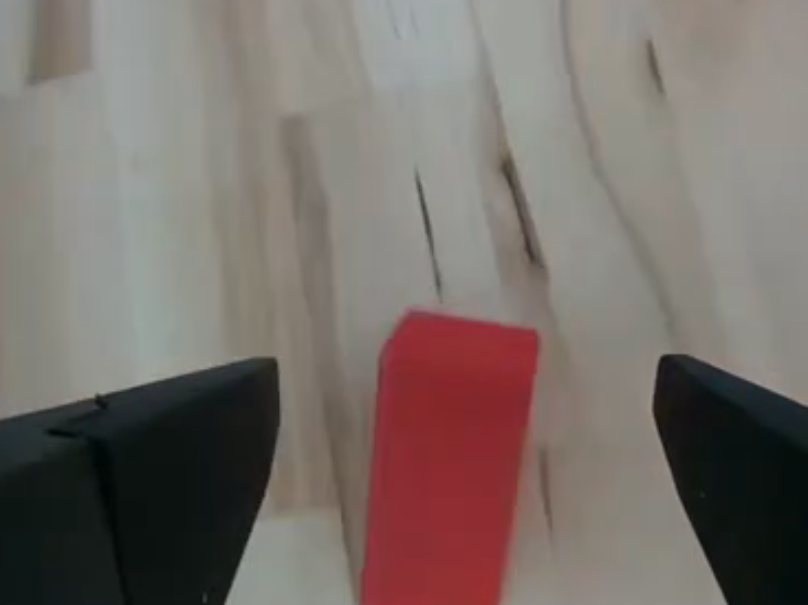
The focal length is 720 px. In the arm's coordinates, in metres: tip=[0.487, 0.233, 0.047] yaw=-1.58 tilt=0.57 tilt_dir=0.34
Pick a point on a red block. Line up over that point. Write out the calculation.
Red block: at (450, 469)
Going straight down, the gripper lands at: (484, 391)
Error right in the picture ≈ -0.008 m
Error up in the picture ≈ -0.015 m
Picture right, in the arm's axes = (cos(yaw), sin(yaw)) = (cos(-1.58), sin(-1.58)) = (-0.009, -1.000)
Picture up, in the arm's axes = (-sin(yaw), cos(yaw)) = (1.000, -0.009)
Move = error right · picture right + error up · picture up = -0.008 · (-0.009, -1.000) + (-0.015) · (1.000, -0.009) = (-0.015, 0.008) m
New position = tip + move = (0.487, 0.233) + (-0.015, 0.008) = (0.472, 0.241) m
Length of the move = √((-0.015)² + 0.008²) = 0.017 m
Lined up before moving (within 0.02 m)? 0.017 < 0.02, so yes
